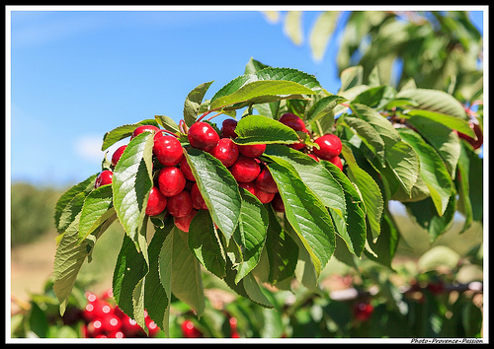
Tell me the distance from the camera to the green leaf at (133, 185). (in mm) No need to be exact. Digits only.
464
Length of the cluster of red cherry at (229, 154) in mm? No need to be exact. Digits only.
193
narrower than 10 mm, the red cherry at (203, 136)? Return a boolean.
False
